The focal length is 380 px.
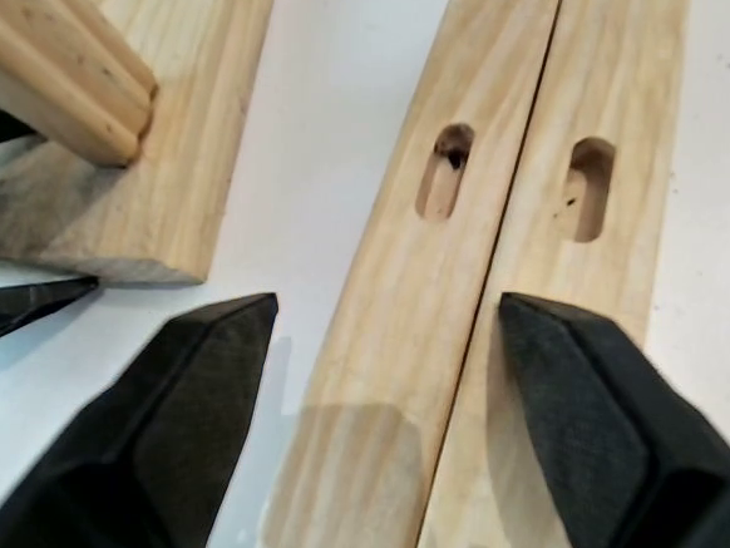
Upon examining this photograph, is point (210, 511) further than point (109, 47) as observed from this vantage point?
No

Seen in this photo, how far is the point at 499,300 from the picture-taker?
9.3 centimetres

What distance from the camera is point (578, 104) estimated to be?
4.42 inches

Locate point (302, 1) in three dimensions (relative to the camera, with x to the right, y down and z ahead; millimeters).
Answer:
(-28, -124, 182)

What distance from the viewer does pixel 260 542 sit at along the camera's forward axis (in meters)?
0.097

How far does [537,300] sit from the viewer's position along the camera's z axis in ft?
0.272

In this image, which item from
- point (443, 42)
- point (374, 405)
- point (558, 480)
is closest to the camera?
point (558, 480)

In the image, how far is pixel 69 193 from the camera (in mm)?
134

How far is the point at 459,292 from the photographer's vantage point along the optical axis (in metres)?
0.104

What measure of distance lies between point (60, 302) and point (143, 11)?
12.0 centimetres

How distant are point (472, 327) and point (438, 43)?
9.6 cm

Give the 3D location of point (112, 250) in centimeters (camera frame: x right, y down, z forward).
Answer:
(-8.1, -0.7, 12.5)

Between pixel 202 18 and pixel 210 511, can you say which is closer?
pixel 210 511

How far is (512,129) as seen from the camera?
0.372 ft

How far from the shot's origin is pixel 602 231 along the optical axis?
101mm

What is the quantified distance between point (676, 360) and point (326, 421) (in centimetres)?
9.7

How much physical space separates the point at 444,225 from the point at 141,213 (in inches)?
3.83

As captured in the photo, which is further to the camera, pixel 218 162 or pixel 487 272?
pixel 218 162

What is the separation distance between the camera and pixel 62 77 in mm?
106

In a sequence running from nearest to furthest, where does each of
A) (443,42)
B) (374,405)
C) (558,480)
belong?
1. (558,480)
2. (374,405)
3. (443,42)

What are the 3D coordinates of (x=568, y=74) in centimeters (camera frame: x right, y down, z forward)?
(6.1, -5.9, 11.5)

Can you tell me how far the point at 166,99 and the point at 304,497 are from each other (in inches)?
5.45

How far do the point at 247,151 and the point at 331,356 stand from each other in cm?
9.9
